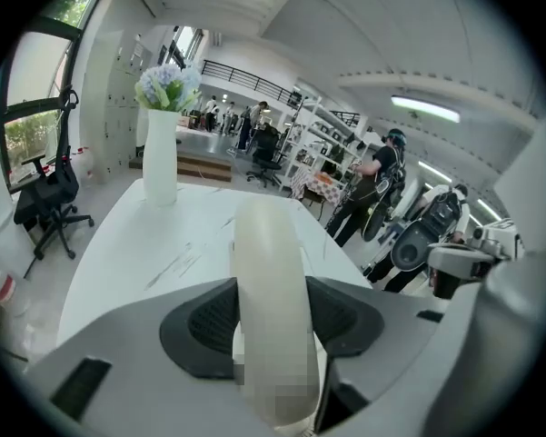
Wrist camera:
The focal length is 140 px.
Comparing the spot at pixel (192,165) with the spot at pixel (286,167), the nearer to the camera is the spot at pixel (192,165).
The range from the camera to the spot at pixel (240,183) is 2.53 m.
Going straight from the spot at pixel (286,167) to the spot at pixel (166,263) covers 3.11 m.
